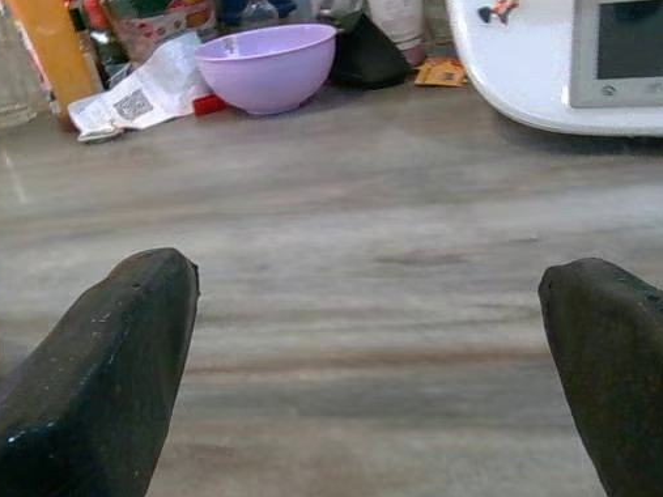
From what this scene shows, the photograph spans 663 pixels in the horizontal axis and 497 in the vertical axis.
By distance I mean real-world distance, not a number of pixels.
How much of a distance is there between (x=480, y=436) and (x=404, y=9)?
49.5 cm

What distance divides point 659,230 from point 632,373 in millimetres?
236

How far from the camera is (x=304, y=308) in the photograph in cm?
25.4

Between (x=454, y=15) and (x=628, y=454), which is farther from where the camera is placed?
(x=454, y=15)

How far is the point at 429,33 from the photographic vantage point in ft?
1.923

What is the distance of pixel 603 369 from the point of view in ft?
0.266

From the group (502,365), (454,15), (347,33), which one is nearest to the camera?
(502,365)

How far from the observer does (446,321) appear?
0.233 m

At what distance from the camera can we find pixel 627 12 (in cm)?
34.4

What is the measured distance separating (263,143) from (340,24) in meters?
0.175

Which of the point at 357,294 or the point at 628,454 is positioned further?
the point at 357,294

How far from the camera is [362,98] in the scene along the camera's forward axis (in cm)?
53.1

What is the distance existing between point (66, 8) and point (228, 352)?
0.466m

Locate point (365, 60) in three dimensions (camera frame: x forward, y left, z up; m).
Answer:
(0.545, -0.034, 0.191)

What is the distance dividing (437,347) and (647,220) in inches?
5.87

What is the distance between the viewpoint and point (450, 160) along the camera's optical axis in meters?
0.381

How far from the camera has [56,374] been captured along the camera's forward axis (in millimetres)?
60

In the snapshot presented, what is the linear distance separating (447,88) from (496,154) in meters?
0.172

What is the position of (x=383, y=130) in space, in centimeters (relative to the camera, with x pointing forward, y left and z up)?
(45.0, -4.4, 10.0)

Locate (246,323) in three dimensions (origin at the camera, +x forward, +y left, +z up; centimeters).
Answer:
(24.9, 4.0, -3.5)

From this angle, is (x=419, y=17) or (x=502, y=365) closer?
(x=502, y=365)

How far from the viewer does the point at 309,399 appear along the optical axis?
0.669 ft

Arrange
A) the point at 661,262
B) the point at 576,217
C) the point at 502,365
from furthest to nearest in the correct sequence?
the point at 576,217, the point at 661,262, the point at 502,365
